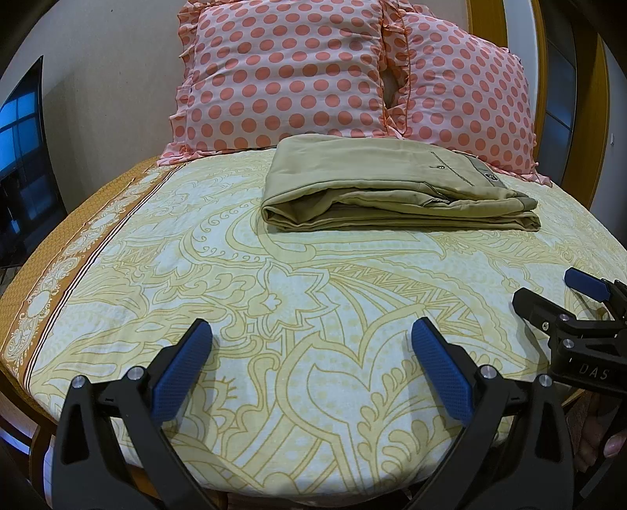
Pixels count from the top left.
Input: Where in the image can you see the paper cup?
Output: I don't see the paper cup anywhere in the frame.
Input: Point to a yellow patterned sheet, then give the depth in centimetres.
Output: (313,297), 14 centimetres
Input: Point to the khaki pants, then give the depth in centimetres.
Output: (392,188), 18 centimetres
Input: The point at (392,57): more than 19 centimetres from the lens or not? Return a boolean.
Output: true
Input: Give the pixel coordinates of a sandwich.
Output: I can't answer that: there isn't a sandwich in the photo.
